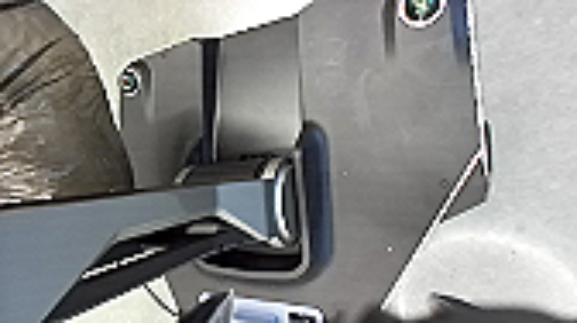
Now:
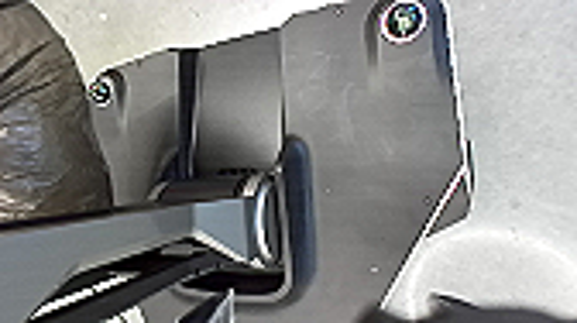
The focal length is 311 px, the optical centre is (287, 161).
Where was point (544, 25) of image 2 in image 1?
out of view
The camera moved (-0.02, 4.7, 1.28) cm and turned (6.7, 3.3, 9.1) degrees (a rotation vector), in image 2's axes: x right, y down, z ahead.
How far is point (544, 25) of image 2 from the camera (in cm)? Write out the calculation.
In image 1: out of view, so can't triangulate
Depth by eye ≈ 57.6 cm
